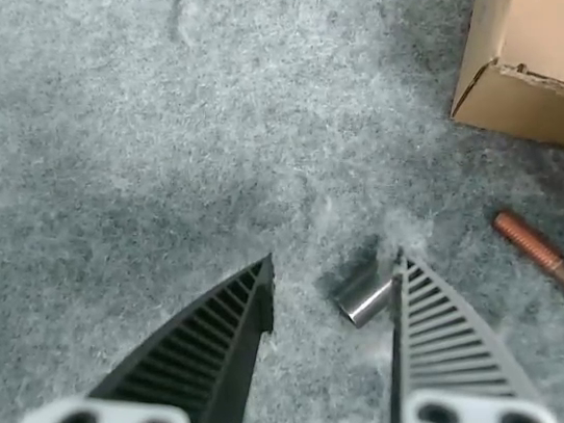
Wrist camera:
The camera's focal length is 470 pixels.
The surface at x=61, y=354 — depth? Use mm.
192 mm.
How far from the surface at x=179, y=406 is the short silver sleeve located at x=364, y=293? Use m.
Best guess: 0.110 m.
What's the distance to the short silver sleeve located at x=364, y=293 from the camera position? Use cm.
About 18.4 cm from the camera.
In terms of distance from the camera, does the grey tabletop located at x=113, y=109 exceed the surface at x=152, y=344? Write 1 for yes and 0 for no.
1
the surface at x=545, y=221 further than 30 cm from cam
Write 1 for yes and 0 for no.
0
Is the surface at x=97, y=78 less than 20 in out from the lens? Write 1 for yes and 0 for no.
1
